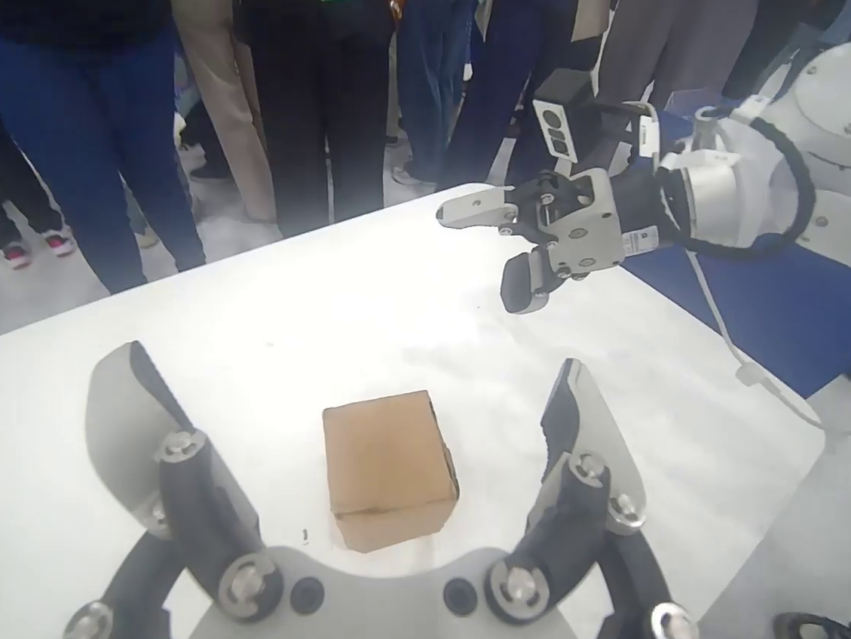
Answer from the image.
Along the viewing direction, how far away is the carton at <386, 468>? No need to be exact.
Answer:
0.24 m
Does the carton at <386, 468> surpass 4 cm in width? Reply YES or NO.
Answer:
YES
